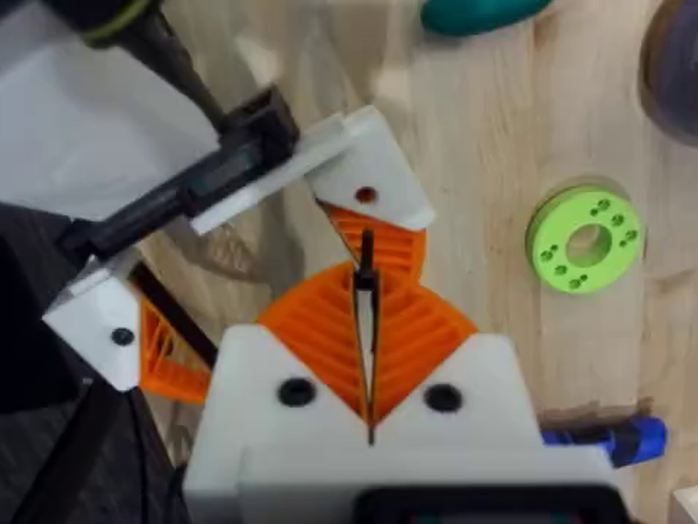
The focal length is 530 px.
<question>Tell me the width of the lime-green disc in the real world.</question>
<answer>8.6 centimetres</answer>
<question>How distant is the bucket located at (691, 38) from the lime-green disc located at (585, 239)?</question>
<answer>16.5 centimetres</answer>
